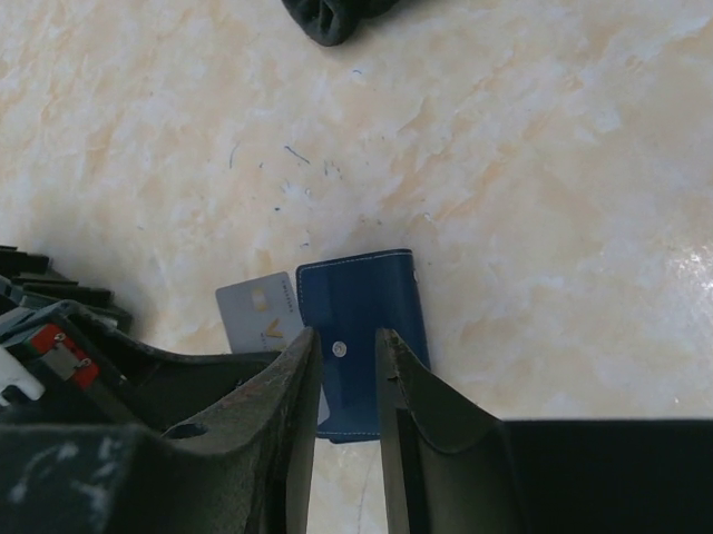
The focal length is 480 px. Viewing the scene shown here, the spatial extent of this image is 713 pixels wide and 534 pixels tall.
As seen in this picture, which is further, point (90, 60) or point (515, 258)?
point (90, 60)

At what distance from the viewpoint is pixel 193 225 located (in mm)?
362

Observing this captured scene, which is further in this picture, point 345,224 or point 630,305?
point 345,224

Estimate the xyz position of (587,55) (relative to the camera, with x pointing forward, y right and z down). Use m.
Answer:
(0.251, 0.122, -0.112)

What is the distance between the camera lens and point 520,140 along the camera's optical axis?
262 mm

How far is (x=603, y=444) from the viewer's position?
3.3 centimetres

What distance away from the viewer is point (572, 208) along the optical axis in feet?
0.813

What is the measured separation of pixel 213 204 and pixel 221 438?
308mm

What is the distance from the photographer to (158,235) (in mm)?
377

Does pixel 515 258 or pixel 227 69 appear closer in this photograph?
pixel 515 258

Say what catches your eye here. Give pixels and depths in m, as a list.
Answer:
- card holder [362, 323]: 0.275 m
- pale grey credit card [259, 313]: 0.244 m

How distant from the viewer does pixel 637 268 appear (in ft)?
0.763

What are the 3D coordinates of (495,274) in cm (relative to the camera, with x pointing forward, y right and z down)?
(26.2, 7.6, 0.4)

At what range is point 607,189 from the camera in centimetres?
24.1

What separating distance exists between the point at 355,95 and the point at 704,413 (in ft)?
0.843

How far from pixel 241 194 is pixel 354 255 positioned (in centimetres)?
11.4

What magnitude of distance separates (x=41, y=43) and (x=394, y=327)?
0.462 meters

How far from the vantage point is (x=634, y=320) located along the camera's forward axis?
0.759ft
